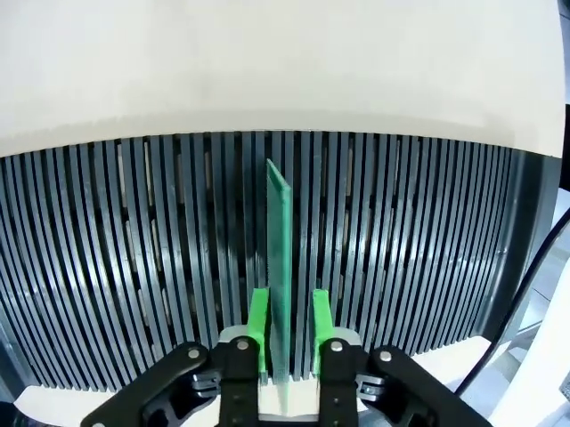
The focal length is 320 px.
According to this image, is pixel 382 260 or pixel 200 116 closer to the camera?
pixel 200 116

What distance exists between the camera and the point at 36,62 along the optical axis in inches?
5.32

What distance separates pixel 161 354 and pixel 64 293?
76 millimetres

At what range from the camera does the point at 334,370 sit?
0.300 feet

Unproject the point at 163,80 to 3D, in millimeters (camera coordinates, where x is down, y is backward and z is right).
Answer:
(-81, -161, -69)

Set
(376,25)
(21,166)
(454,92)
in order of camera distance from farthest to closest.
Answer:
(454,92)
(376,25)
(21,166)

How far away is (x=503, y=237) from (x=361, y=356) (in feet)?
0.67

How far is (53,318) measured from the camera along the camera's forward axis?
16.5cm

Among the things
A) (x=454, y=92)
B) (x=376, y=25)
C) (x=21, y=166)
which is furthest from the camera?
(x=454, y=92)

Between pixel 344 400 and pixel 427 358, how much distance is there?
25.9cm

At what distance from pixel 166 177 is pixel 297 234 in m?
0.08

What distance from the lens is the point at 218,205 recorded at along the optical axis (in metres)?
0.17

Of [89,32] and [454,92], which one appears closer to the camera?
[89,32]

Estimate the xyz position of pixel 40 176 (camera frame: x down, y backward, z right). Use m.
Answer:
(-0.025, -0.140, -0.136)

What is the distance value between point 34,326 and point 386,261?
0.25 meters

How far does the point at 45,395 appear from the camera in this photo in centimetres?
20.4

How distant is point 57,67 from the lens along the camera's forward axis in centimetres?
14.0

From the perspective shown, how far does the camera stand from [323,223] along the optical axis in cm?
18.8

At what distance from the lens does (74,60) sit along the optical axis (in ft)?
0.47

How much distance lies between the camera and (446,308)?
232mm

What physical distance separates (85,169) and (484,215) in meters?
0.27

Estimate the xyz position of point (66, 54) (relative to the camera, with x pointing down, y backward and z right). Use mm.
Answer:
(-100, -140, -131)

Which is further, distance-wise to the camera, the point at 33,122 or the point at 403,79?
the point at 403,79
